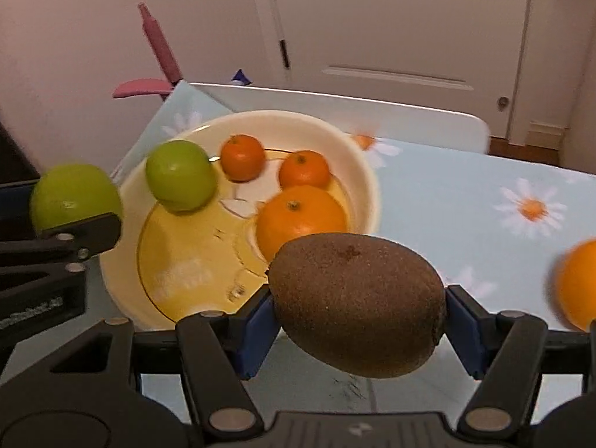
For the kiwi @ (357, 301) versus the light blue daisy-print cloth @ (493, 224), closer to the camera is the kiwi.
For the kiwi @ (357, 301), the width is 52 millimeters.
